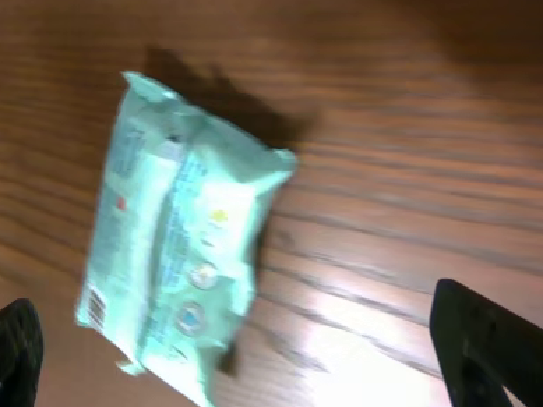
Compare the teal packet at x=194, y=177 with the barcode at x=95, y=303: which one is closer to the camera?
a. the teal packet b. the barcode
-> a.
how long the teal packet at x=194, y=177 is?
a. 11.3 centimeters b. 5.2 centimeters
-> a.
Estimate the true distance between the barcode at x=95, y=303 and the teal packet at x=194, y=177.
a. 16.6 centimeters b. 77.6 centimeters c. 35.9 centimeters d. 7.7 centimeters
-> d.
